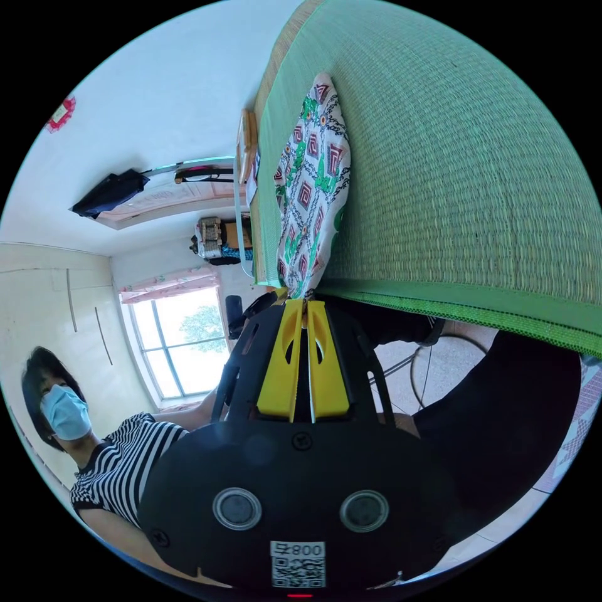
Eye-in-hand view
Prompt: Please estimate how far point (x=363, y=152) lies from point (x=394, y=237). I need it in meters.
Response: 0.140 m

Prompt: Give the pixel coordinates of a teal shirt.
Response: teal shirt not found

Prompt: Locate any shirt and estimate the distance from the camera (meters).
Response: (x=310, y=188), 0.351 m

